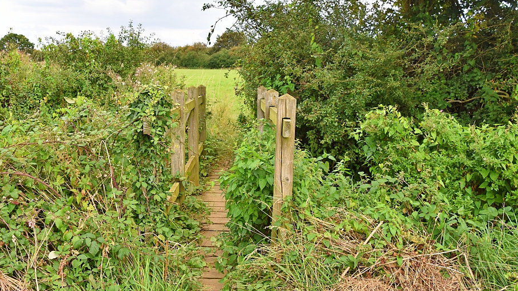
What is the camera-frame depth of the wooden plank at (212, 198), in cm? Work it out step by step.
Edge pixels: (201, 195), (225, 199)
True size across the view ≈ 37.8 cm
Size in pixels = sqrt((225 - 201)^2 + (199 - 195)^2) = 24 px
Focal length ≈ 400 px
Distance from the camera = focal length * true size / size in pixels = 400 * 37.8 / 24 = 630.0 cm
